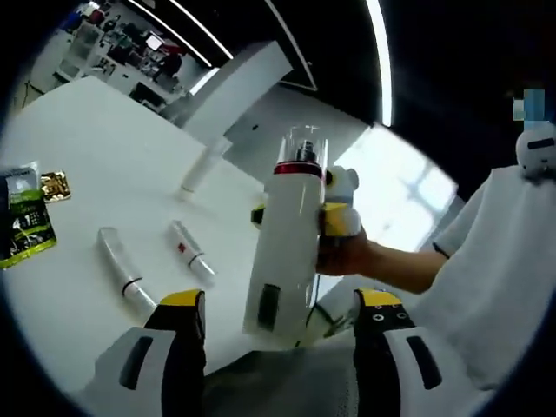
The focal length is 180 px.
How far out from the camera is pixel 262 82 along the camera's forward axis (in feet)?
8.502

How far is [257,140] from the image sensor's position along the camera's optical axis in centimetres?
316.0

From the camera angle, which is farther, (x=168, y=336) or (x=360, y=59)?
(x=360, y=59)

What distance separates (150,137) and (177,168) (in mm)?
183

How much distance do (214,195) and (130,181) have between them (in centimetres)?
33.6

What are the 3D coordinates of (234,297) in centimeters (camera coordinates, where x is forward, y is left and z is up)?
(29.1, 8.3, -15.6)

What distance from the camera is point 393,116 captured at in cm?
185.6

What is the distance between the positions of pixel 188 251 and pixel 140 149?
369 millimetres

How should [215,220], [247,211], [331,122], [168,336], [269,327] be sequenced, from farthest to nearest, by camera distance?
[331,122] → [247,211] → [215,220] → [269,327] → [168,336]

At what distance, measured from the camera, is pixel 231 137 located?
10.967 ft

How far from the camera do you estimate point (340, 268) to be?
25.0 centimetres

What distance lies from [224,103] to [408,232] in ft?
10.709

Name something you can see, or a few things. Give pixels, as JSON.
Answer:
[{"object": "green packet", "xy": [24, 224]}]

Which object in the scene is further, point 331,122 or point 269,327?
point 331,122

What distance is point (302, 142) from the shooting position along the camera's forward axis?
0.143 m

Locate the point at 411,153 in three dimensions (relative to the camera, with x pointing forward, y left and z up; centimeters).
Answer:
(216.0, -193.8, 82.9)

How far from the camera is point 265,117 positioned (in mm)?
3237

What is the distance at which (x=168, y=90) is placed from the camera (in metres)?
2.401
